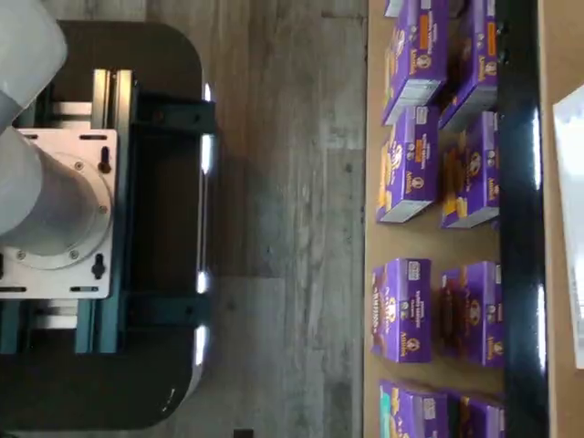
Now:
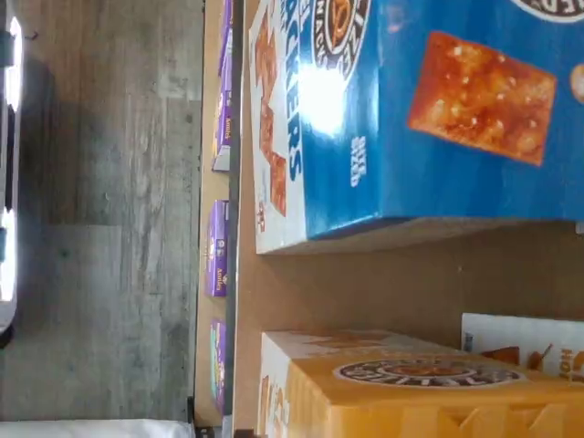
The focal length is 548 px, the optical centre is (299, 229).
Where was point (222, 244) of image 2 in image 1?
[406, 306]
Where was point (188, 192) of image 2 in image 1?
[349, 243]
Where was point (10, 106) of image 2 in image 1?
[202, 169]
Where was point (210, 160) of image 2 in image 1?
[374, 211]
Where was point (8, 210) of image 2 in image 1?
[201, 272]
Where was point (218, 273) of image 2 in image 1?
[402, 337]
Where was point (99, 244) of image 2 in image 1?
[264, 296]
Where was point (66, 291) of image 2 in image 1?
[233, 344]
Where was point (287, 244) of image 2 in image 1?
out of view
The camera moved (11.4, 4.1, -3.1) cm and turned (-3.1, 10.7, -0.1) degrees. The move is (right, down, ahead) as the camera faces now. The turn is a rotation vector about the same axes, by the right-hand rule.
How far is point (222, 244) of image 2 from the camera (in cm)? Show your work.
Same point in image 1: (406, 306)
Lens distortion: small
Without the rotation = (406, 306) rotated by (3.1, -10.7, 0.1) degrees = (302, 275)
Parallax in x = 302 - 222 = 80 px
Pixels from centre = 302 - 299 = 3 px
Depth = (focal length * move right - pixels from centre * move ahead) / parallax = (548 * 11.4 - 3 * (-3.1)) / 80 = (6247.2 - (-9.3)) / 80 = 6256.5 / 80 = 78.2 cm
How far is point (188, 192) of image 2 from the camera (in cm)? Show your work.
Same point in image 1: (349, 243)
Lens distortion: small
Without the rotation = (349, 243) rotated by (3.1, -10.7, 0.1) degrees = (246, 213)
Parallax in x = 246 - 188 = 58 px
Pixels from centre = 246 - 299 = -53 px
Depth = (focal length * move right - pixels from centre * move ahead) / parallax = (548 * 11.4 - (-53) * (-3.1)) / 58 = (6247.2 - 164.3) / 58 = 6082.9 / 58 = 104.9 cm
